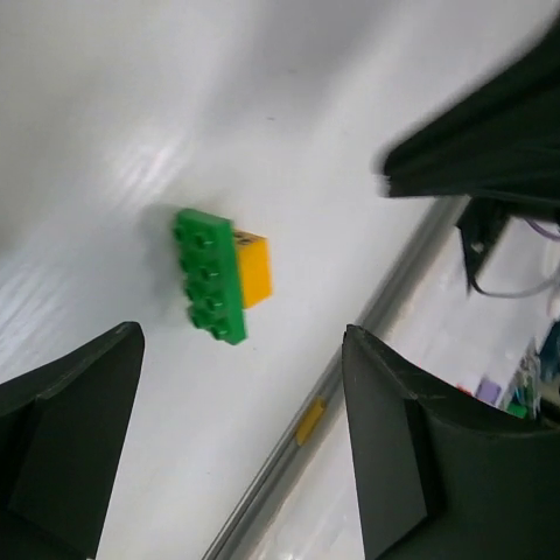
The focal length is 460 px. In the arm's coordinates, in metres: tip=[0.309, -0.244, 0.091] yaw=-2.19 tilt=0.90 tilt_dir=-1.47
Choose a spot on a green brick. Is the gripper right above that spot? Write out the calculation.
Green brick: pixel (209, 291)
Spot straight below the gripper: (116, 277)
Gap right in the image: about 0.038 m
Gap up in the image: about -0.011 m
Image right, in the arm's axes = (cos(yaw), sin(yaw)) = (cos(-2.19), sin(-2.19)) = (-0.580, -0.814)
Image up, in the arm's axes = (-sin(yaw), cos(yaw)) = (0.814, -0.580)
Move = gap right * image right + gap up * image up = 0.038 * (-0.580, -0.814) + (-0.011) * (0.814, -0.580) = (-0.031, -0.025) m
New position = tip + move = (0.309, -0.244) + (-0.031, -0.025) = (0.278, -0.269) m
Length of the move = sqrt((-0.031)^2 + (-0.025)^2) = 0.040 m
Lined up (within 0.02 m)? 0.040 >= 0.02, so no
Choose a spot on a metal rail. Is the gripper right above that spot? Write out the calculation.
Metal rail: pixel (282, 456)
Spot straight below the gripper: (116, 277)
Gap right in the image: about 0.123 m
Gap up in the image: about -0.175 m
Image right, in the arm's axes = (cos(yaw), sin(yaw)) = (cos(-2.19), sin(-2.19)) = (-0.580, -0.814)
Image up, in the arm's axes = (-sin(yaw), cos(yaw)) = (0.814, -0.580)
Move = gap right * image right + gap up * image up = 0.123 * (-0.580, -0.814) + (-0.175) * (0.814, -0.580) = (-0.214, 0.001) m
New position = tip + move = (0.309, -0.244) + (-0.214, 0.001) = (0.095, -0.243) m
Length of the move = sqrt((-0.214)^2 + 0.001^2) = 0.214 m
Lined up (within 0.02 m)? 0.214 >= 0.02, so no
